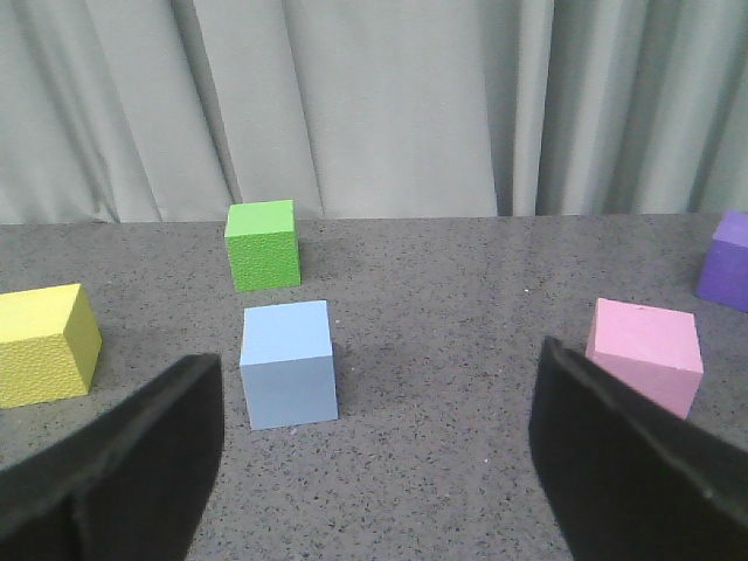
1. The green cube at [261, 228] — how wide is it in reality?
Around 6.2 centimetres
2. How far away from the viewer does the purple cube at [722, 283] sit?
Around 48.7 centimetres
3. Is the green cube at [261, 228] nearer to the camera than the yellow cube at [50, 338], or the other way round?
The yellow cube
